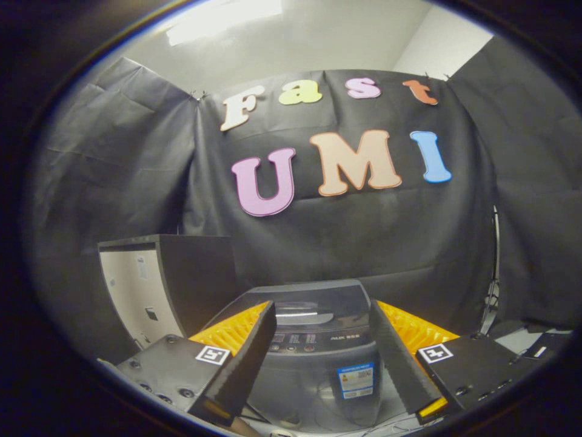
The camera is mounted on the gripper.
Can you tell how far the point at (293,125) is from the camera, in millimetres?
approximately 847 millimetres
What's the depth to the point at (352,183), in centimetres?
approximately 74.1 centimetres
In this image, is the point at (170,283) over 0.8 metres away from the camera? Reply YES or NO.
NO
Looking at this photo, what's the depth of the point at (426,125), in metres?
approximately 0.694 metres
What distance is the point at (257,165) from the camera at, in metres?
approximately 0.867 metres
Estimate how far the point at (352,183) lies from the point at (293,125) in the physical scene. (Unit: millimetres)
approximately 434 millimetres
